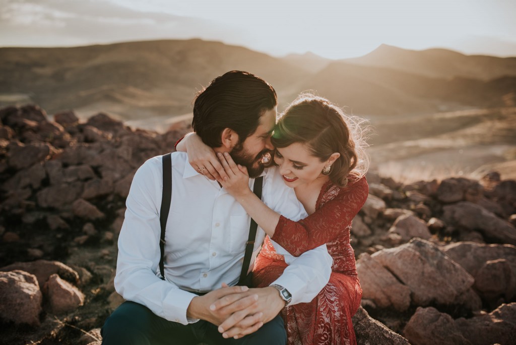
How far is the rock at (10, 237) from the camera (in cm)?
489.8
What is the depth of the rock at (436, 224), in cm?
612.5
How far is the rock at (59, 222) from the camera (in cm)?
525.8
